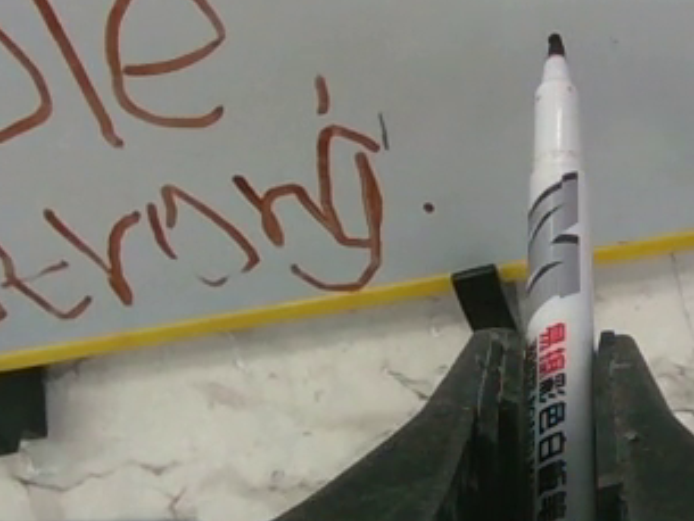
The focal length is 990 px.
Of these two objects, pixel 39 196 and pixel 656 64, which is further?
pixel 39 196

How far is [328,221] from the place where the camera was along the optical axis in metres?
0.278

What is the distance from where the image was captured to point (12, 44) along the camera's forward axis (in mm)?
256

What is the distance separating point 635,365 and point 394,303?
7.88 inches

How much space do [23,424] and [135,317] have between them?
0.056 meters

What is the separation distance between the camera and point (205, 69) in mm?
253

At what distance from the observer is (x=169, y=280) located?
11.80 inches

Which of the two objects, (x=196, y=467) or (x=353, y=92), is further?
(x=196, y=467)

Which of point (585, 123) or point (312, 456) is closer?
point (585, 123)

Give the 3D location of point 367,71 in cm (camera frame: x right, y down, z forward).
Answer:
(0.6, -4.6, 24.7)

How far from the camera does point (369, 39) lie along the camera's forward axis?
0.241m

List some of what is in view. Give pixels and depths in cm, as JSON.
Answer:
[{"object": "pen", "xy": [554, 178], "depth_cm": 15.7}]

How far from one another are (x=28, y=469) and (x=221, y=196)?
5.02 inches

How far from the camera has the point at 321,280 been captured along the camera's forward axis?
0.293m

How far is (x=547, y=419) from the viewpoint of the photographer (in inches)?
4.93

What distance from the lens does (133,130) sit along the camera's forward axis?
267 millimetres

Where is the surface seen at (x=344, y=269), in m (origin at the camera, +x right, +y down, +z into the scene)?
(0.001, 0.003, 0.289)

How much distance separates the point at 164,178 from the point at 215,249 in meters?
0.025
